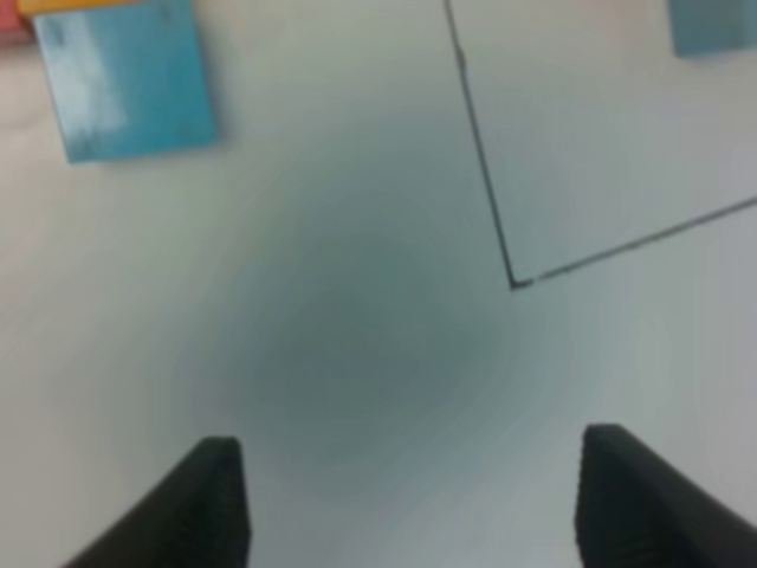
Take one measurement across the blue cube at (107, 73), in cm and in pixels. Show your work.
Actual size ≈ 4.1 cm
Endpoints: (48, 84), (202, 57)
Apparent size = √((202 − 48)² + (84 − 57)²) = 156 px
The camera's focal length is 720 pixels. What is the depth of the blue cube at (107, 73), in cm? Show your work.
Depth = focal length × actual size / apparent size = 720 × 4.1 / 156 = 18.9 cm
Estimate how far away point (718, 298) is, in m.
0.328
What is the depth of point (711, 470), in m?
0.354
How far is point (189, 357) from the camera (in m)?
0.261
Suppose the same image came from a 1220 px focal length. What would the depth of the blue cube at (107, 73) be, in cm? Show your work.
Depth = focal length × actual size / apparent size = 1220 × 4.1 / 156 = 32.1 cm
